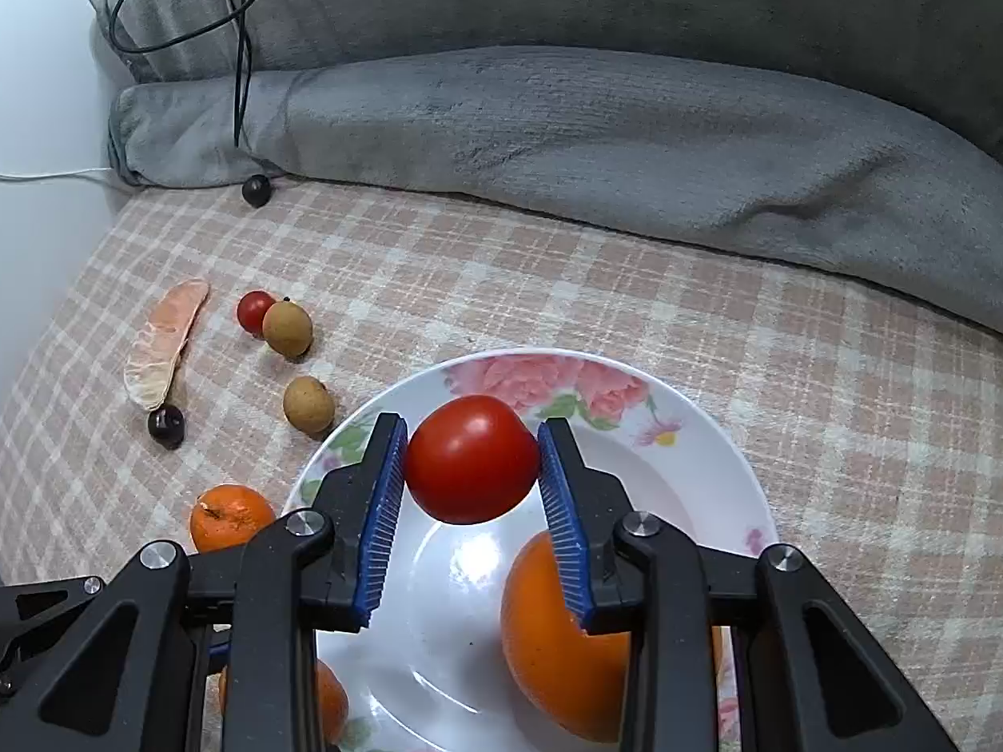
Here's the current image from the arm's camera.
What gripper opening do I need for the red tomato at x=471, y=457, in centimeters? 3.3
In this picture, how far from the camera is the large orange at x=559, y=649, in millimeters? 100
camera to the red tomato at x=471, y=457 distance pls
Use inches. 4.3
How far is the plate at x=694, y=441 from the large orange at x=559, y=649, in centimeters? 8.5
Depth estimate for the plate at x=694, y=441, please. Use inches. 6.0
